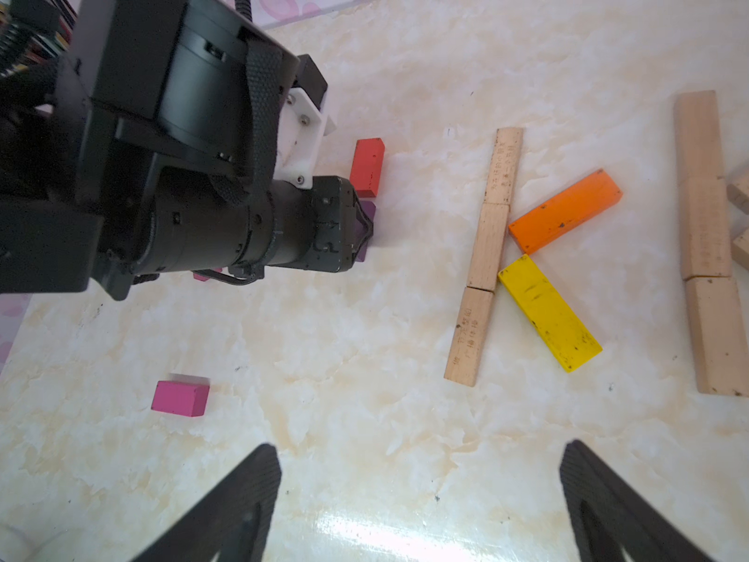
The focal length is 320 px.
<question>If you stuck a marker halfway between the orange block at [593, 194] and the magenta painted block at [179, 396], which side of the marker would the magenta painted block at [179, 396] be on, left or right?</question>
<answer>left</answer>
<question>In a horizontally flipped copy of this image, which side of the orange block at [593, 194] would the magenta painted block at [179, 396] be on, right or left?</question>
<answer>right</answer>
<question>Cutting away the image from the top down, is the orange block at [593, 194] gone before the yellow block at [556, 322]?</question>
<answer>yes</answer>
